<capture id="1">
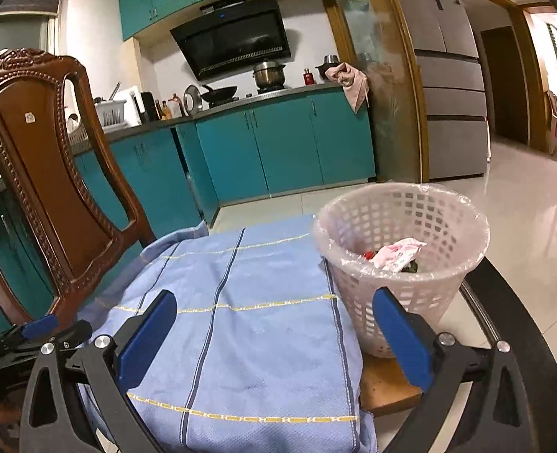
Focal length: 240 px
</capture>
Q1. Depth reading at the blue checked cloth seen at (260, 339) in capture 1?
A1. Looking through the camera, the blue checked cloth seen at (260, 339) in capture 1 is about 25.0 cm away.

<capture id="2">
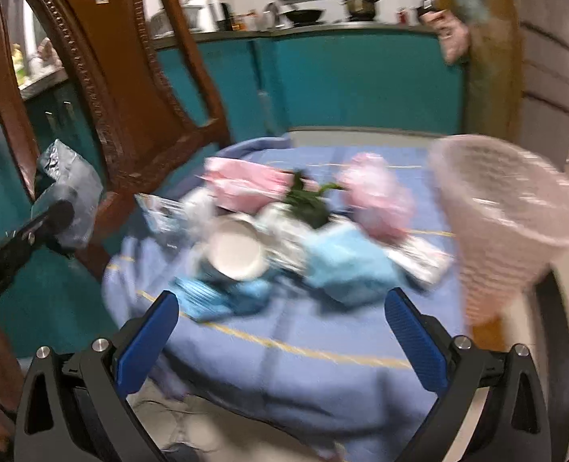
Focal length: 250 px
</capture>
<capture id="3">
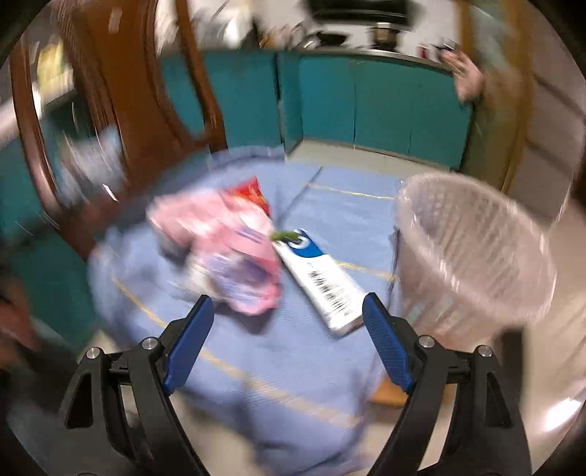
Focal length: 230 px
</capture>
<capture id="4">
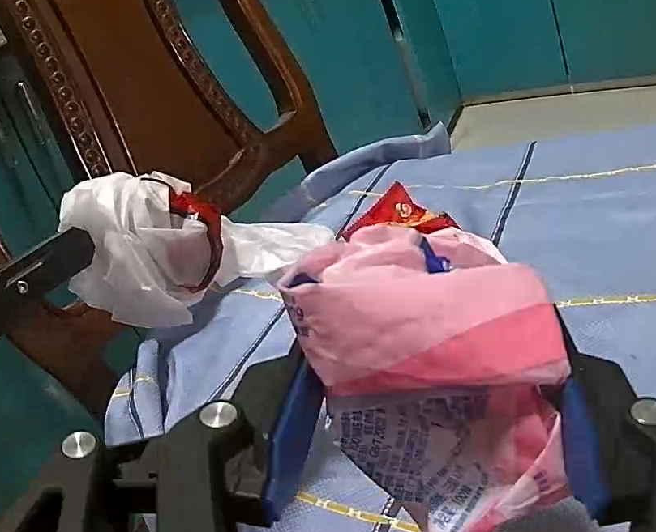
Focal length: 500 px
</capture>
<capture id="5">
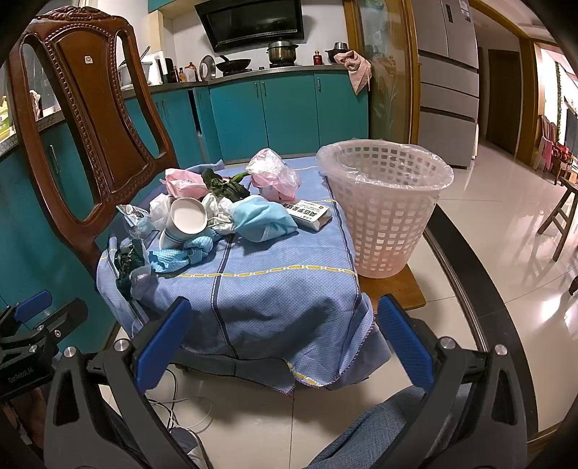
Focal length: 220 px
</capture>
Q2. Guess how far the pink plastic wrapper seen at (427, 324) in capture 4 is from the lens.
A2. The estimated depth of the pink plastic wrapper seen at (427, 324) in capture 4 from the camera is 9.4 cm.

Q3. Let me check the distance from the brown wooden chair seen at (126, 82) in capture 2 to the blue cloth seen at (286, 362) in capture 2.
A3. The blue cloth seen at (286, 362) in capture 2 lies at a distance from the brown wooden chair seen at (126, 82) in capture 2 of about 42.7 cm.

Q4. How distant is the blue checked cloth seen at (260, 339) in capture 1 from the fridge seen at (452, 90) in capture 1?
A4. In the real scene, the fridge seen at (452, 90) in capture 1 and the blue checked cloth seen at (260, 339) in capture 1 are separated by 189.2 cm, point to point.

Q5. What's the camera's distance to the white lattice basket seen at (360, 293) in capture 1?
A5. The photo places the white lattice basket seen at (360, 293) in capture 1 at a depth of 27.8 cm.

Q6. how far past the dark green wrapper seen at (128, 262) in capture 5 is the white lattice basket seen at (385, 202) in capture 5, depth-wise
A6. Along the optical axis, the white lattice basket seen at (385, 202) in capture 5 lies beyond the dark green wrapper seen at (128, 262) in capture 5 by 9.5 cm.

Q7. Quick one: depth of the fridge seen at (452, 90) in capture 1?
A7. Measured from the camera, the fridge seen at (452, 90) in capture 1 is 112.8 cm away.

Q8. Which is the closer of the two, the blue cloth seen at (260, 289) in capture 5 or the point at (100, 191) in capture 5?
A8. Looking at the blue cloth seen at (260, 289) in capture 5 and the point at (100, 191) in capture 5, the camera sits closer to the blue cloth seen at (260, 289) in capture 5.

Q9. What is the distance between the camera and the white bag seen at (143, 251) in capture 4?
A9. The white bag seen at (143, 251) in capture 4 sits 20.4 cm from the camera.

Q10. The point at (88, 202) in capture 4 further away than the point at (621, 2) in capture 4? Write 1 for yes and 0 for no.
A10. 0

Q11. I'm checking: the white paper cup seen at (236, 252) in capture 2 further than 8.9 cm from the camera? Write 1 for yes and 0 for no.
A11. 1

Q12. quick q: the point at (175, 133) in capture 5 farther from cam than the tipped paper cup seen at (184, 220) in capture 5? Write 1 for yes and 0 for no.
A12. 1

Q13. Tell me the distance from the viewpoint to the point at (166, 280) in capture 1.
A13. Relative to the camera, the point at (166, 280) in capture 1 sits at a depth of 40.7 cm.

